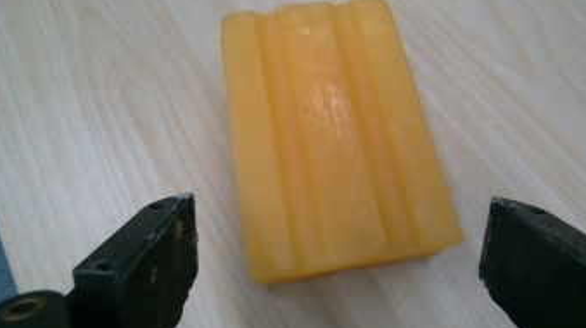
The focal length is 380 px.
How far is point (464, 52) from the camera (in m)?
0.183
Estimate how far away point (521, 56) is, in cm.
18.2
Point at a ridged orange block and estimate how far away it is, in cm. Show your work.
Position in the image: (346, 202)
Endpoints: (234, 152), (425, 117)
Apparent size = √((425 - 234)² + (152 - 117)²) = 194 px
Actual size ≈ 7.2 cm
Depth = focal length × actual size / apparent size = 380 × 7.2 / 194 = 14.1 cm
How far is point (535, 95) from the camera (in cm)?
17.7
